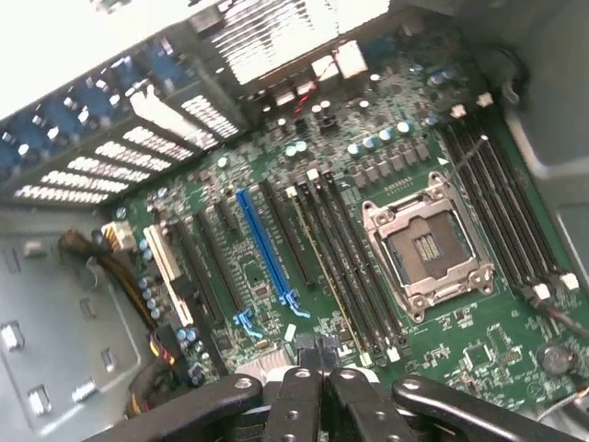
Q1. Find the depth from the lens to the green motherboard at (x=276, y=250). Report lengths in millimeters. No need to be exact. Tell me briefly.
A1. Roughly 297 mm from the viewpoint.

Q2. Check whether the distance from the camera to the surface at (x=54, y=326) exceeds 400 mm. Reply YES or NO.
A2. NO

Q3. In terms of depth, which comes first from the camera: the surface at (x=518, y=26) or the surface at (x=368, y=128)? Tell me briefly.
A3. Should be the surface at (x=518, y=26).

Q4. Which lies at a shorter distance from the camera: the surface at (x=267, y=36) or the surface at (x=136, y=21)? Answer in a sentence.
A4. The surface at (x=136, y=21) is closer.

